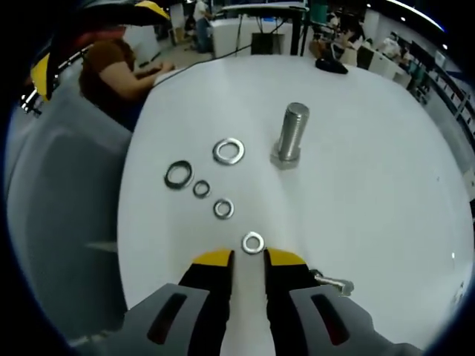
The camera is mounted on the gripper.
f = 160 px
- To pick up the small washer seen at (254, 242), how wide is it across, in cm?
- Roughly 1.9 cm.
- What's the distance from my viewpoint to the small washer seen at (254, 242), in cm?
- Somewhere near 12.8 cm.
